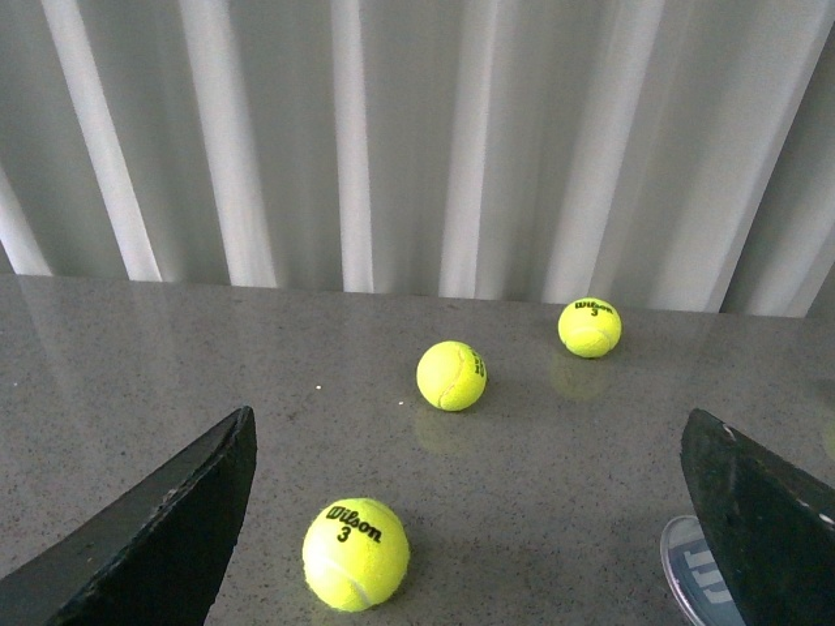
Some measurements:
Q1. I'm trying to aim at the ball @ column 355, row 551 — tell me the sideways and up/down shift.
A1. left: 0.046 metres / down: 0.207 metres

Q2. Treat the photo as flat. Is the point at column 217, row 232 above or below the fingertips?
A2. above

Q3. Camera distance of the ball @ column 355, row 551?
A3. 0.312 metres

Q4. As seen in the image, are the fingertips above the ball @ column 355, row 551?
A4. yes

